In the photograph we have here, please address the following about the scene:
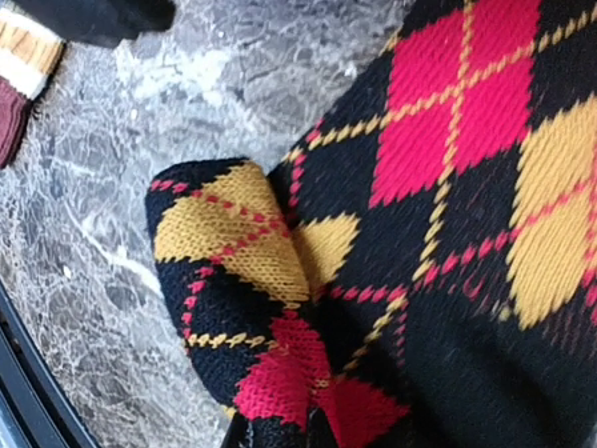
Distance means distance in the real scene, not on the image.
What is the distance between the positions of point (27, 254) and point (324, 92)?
141 millimetres

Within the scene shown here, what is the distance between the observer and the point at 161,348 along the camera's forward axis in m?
0.129

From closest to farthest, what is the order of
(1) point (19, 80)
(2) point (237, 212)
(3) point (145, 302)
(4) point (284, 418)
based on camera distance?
(4) point (284, 418), (2) point (237, 212), (3) point (145, 302), (1) point (19, 80)

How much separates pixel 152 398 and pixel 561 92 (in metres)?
0.137

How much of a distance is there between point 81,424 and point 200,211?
11.3cm

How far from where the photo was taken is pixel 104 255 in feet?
0.468

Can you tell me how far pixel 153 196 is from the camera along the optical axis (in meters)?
0.097

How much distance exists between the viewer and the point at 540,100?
0.082 metres

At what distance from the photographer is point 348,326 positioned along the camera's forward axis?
10.2cm

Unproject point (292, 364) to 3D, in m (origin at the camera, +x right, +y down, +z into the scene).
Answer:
(-0.001, 0.027, 0.085)

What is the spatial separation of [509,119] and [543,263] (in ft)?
0.098

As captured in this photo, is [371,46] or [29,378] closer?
[371,46]

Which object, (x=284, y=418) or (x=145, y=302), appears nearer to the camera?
(x=284, y=418)

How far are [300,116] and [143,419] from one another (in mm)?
105

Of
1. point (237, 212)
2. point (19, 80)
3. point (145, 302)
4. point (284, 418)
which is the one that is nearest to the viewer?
point (284, 418)

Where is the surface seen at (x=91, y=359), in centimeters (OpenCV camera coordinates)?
(-7.2, 4.8, 14.4)

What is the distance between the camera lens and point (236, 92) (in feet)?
0.398

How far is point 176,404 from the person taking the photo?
0.125m

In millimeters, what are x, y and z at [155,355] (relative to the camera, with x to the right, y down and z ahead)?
(-43, 40, 130)

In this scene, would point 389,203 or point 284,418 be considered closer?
point 284,418

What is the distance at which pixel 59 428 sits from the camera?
15.5 centimetres

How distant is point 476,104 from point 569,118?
2.0cm

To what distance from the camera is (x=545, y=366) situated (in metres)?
0.079
